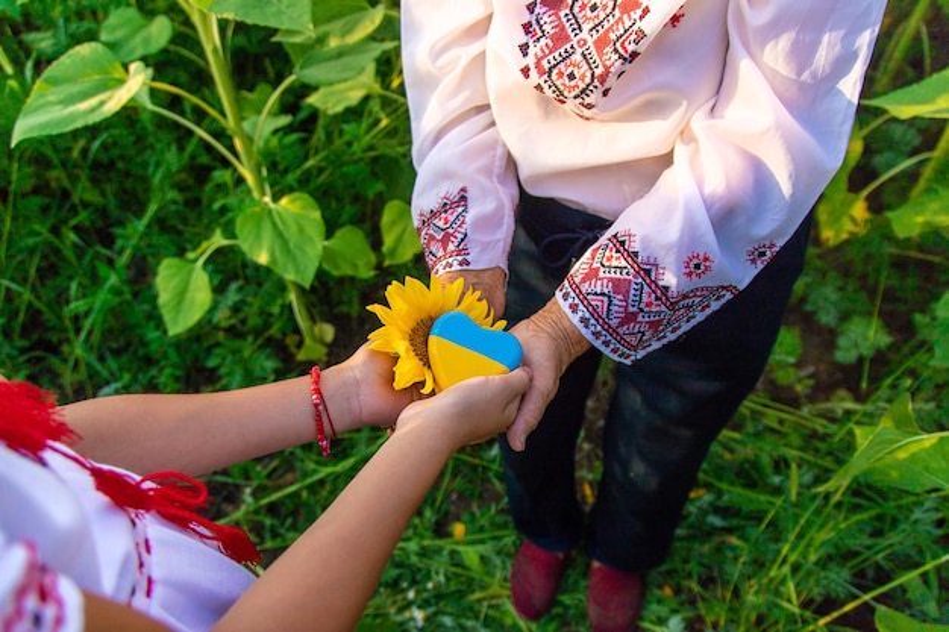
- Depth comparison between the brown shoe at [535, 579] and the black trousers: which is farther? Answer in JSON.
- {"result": "brown shoe"}
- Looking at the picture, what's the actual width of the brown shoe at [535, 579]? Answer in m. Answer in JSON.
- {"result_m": 0.09}
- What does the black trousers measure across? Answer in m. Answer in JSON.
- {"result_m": 0.37}
